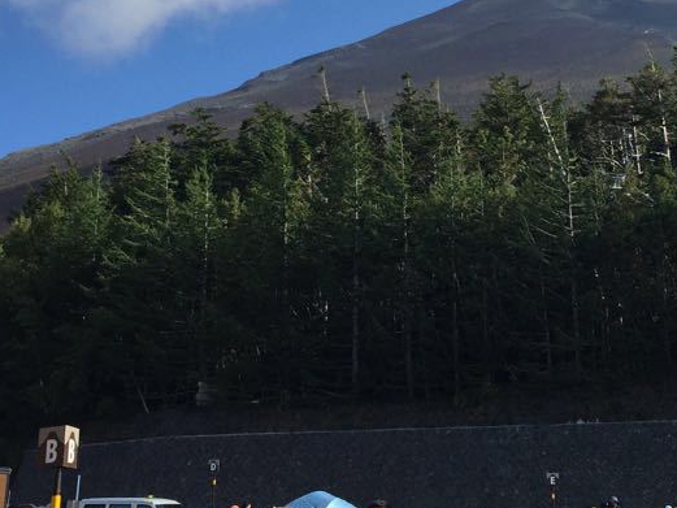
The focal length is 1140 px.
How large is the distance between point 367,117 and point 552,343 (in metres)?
33.6

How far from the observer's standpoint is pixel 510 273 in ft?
125

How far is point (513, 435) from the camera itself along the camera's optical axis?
106 feet

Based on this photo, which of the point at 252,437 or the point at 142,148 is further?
the point at 142,148

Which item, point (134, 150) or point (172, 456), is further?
point (134, 150)

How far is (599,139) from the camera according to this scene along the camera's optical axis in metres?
53.3

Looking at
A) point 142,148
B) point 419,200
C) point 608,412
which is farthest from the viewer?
point 142,148

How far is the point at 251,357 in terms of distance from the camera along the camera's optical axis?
4138 cm

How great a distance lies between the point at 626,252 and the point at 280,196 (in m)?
12.9

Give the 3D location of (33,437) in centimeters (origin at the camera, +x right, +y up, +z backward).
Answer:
(-1172, -700, -4649)

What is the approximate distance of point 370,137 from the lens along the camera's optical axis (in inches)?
2352

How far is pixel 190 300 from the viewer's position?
4394 cm

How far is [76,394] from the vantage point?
44490 mm

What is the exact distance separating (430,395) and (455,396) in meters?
1.82

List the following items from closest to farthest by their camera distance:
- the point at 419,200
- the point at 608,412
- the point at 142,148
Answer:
the point at 608,412 < the point at 419,200 < the point at 142,148

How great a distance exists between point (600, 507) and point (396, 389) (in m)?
15.9

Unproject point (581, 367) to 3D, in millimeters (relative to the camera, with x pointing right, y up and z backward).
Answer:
(7802, -3633, -36431)

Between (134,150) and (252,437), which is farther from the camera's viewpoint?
(134,150)

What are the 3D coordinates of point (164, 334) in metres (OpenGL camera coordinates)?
(-6.37, -2.92, -43.52)

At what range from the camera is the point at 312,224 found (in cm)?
4162

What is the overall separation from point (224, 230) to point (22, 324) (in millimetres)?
9099

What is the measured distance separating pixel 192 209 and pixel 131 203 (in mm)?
4878

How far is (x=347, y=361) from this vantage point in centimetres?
4101
